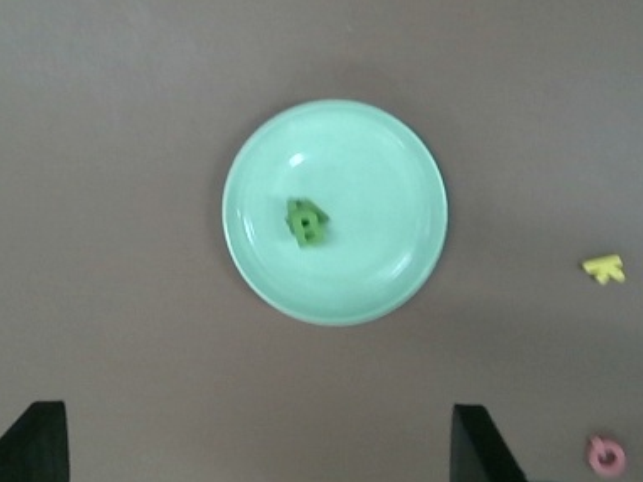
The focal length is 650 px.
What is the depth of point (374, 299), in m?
0.599
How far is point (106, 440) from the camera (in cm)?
63.5
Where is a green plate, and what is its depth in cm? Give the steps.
Position in the image: (387, 162)
Opposite edges: (334, 100), (334, 326)
Size in pixels = 326 - 100 = 226 px
Real size ≈ 20.4 cm
Depth = focal length · real size / size in pixels = 650 · 20.4 / 226 = 58.7 cm
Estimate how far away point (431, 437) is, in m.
0.630
